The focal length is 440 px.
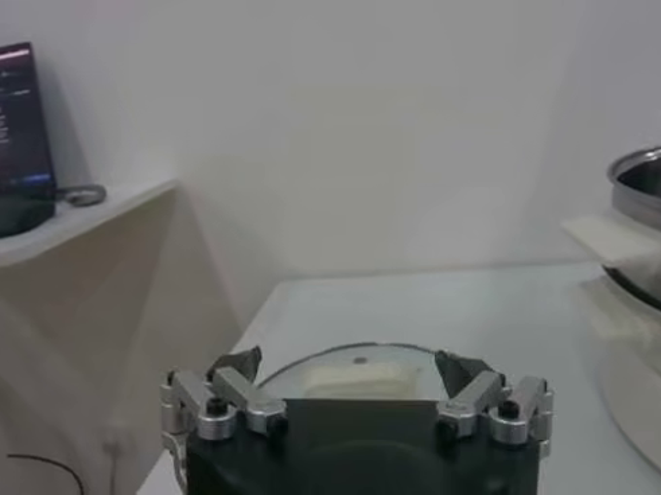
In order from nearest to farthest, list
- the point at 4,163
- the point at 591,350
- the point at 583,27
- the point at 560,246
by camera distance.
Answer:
1. the point at 591,350
2. the point at 583,27
3. the point at 560,246
4. the point at 4,163

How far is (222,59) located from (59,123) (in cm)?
33.4

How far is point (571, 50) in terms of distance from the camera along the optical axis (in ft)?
1.981

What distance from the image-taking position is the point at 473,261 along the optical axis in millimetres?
722

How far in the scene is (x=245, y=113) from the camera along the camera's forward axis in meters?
0.716

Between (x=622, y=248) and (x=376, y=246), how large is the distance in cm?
48.3

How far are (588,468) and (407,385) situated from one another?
160 millimetres

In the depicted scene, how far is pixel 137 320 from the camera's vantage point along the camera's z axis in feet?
2.949

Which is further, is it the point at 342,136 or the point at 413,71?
the point at 342,136

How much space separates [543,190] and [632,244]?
42.0 centimetres

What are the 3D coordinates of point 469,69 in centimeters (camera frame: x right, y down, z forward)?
(19.9, -25.6, 63.4)

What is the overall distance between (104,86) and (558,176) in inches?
29.45

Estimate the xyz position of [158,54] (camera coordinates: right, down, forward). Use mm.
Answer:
(-278, -311, 712)

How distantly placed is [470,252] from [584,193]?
18.8cm

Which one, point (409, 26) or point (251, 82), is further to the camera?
point (251, 82)

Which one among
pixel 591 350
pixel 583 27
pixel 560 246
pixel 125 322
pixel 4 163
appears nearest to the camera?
pixel 591 350

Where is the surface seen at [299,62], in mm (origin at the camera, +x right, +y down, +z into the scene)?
(-47, -282, 675)

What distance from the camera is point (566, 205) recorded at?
669 millimetres

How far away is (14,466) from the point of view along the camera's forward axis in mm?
1117

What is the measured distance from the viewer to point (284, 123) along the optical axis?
709 millimetres

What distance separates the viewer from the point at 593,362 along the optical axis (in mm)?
471

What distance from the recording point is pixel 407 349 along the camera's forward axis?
53.7 centimetres
